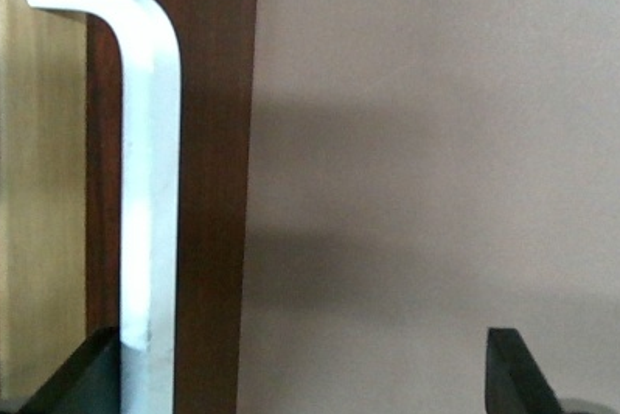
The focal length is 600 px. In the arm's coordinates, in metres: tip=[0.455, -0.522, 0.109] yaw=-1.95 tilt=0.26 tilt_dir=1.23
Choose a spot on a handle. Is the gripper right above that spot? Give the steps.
Handle: pixel (135, 19)
Going straight down, the gripper lands at: (390, 240)
Gap right in the image ~ -0.027 m
Gap up in the image ~ 0.090 m
Image right, in the arm's axes = (cos(yaw), sin(yaw)) = (cos(-1.95), sin(-1.95)) = (-0.370, -0.929)
Image up, in the arm's axes = (-sin(yaw), cos(yaw)) = (0.929, -0.370)
Move = gap right * image right + gap up * image up = -0.027 * (-0.370, -0.929) + 0.090 * (0.929, -0.370) = (0.094, -0.008) m
New position = tip + move = (0.455, -0.522) + (0.094, -0.008) = (0.549, -0.530) m
Length of the move = sqrt(0.094**2 + (-0.008)**2) = 0.094 m
Lined up (within 0.02 m)? 0.094 >= 0.02, so no
